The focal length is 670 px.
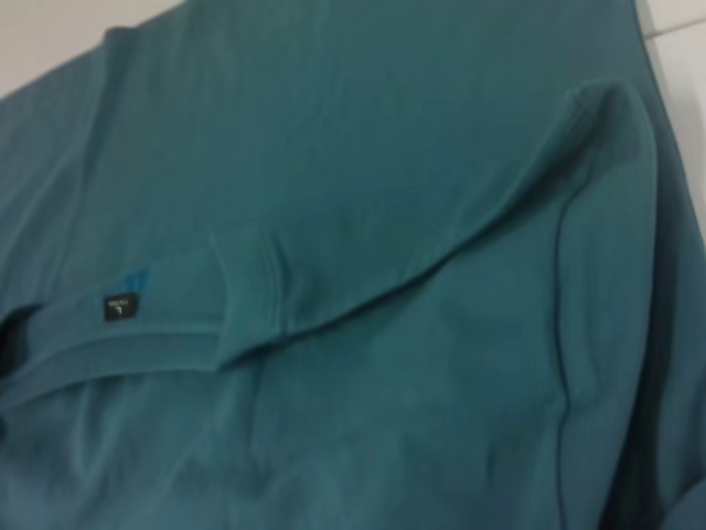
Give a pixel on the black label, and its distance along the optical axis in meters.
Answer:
(119, 306), 0.371 meters

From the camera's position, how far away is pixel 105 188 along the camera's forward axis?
43.7cm

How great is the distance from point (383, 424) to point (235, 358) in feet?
0.289

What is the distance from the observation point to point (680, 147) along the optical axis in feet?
0.841

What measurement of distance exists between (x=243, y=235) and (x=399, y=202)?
3.60 inches

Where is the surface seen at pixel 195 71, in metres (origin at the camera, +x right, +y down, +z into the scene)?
(-0.111, -0.133, 0.456)

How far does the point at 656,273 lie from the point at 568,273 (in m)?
0.030

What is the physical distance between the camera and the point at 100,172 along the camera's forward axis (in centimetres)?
44.9

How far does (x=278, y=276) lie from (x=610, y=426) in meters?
0.167

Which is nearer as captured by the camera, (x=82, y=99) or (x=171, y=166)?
(x=171, y=166)

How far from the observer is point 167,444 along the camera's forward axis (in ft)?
1.008

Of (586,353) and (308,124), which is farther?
(308,124)

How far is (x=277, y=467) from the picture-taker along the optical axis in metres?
0.272

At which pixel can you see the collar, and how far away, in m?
[243, 293], 0.330 m

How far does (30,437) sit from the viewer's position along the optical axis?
35.5cm

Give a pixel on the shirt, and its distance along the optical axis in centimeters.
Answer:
(386, 166), 32.5 centimeters

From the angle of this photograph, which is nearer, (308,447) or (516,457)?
(516,457)

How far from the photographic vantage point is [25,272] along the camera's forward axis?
0.434 m

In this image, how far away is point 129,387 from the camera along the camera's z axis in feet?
1.106

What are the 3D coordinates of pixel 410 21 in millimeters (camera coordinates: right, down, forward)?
(28, -135, 370)
